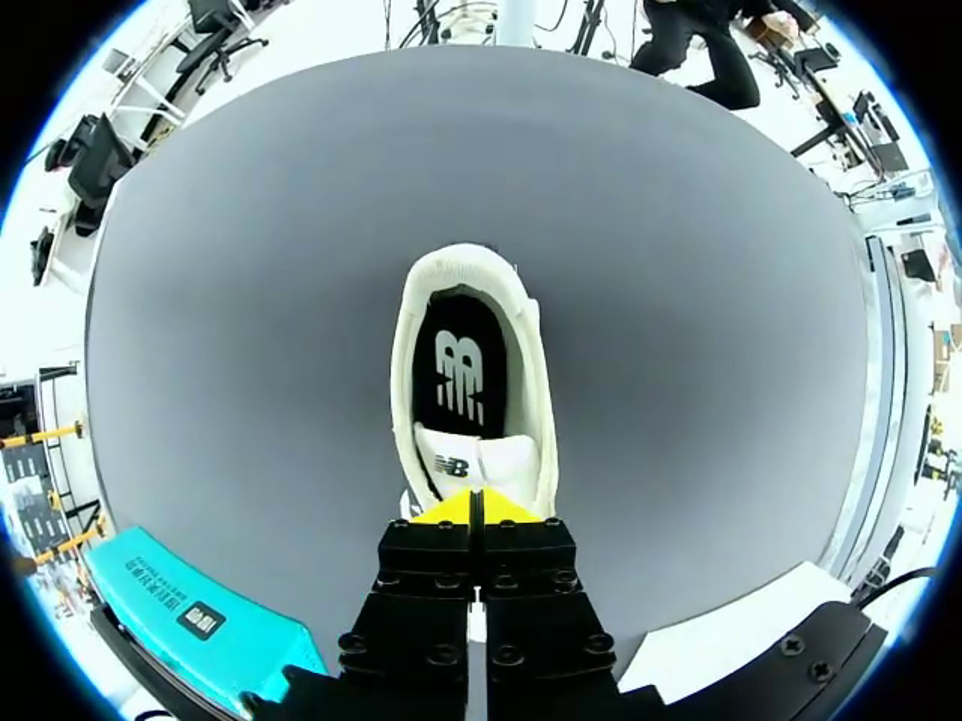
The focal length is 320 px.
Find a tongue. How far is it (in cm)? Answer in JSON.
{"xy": [459, 461], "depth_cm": 13.3}
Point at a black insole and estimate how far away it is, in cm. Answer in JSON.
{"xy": [459, 383], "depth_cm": 19.3}
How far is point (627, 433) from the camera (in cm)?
23.2
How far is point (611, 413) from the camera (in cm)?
23.2
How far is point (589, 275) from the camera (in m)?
0.23
